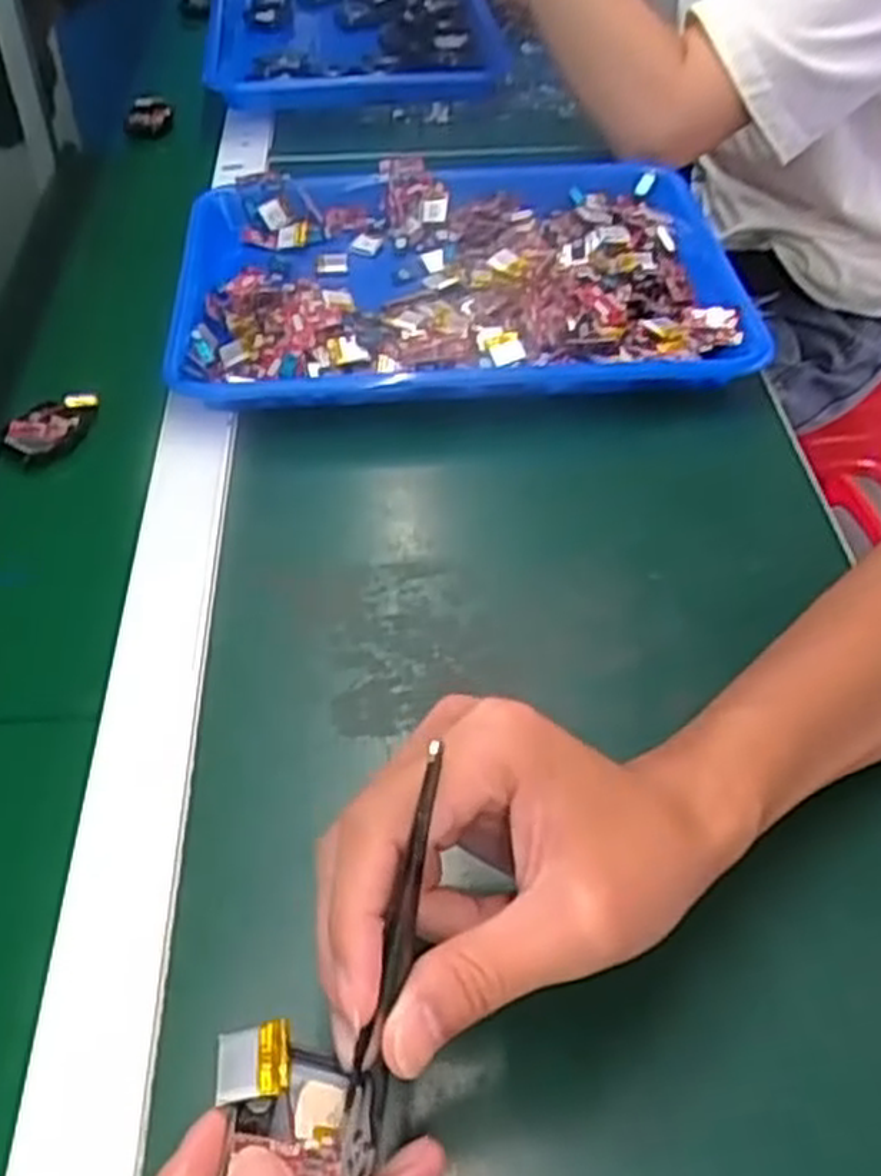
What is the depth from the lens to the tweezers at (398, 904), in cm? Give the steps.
Opposite edges: (436, 741), (363, 1092)
Physical size parallel to the image plane ≈ 9.6 cm
Size in the image = √((436 − 363)² + (1092 − 741)²) = 359 px
Focal length ≈ 1020 px
Depth = focal length × physical size / size in the image = 1020 × 9.6 / 359 = 27.3 cm
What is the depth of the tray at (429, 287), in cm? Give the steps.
Opposite edges: (162, 359), (768, 328)
Physical size parallel to the image plane ≈ 38.3 cm
Size in the image = √((768 − 162)² + (359 − 328)²) = 607 px
Depth = focal length × physical size / size in the image = 1020 × 38.3 / 607 = 64.4 cm
